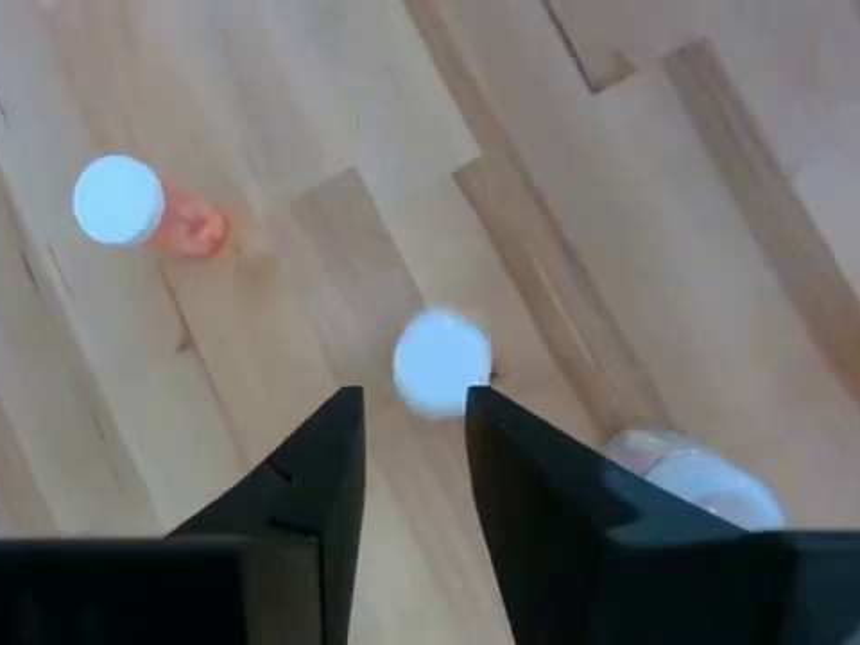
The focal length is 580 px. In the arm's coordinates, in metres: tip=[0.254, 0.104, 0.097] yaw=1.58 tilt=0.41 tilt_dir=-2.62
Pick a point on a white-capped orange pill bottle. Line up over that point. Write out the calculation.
White-capped orange pill bottle: pixel (135, 212)
Where the gripper would land: (463, 365)
Gap right in the image ≈ -0.091 m
Gap up in the image ≈ 0.048 m
Image right, in the arm's axes = (cos(yaw), sin(yaw)) = (cos(1.58), sin(1.58)) = (-0.009, 1.000)
Image up, in the arm's axes = (-sin(yaw), cos(yaw)) = (-1.000, -0.009)
Move = gap right × image right + gap up × image up = -0.091 × (-0.009, 1.000) + 0.048 × (-1.000, -0.009) = (-0.047, -0.091) m
New position = tip + move = (0.254, 0.104) + (-0.047, -0.091) = (0.207, 0.013) m
Distance to move = √((-0.047)² + (-0.091)²) = 0.102 m
Lined up already (within 0.02 m)? 0.102 ≥ 0.02, so no
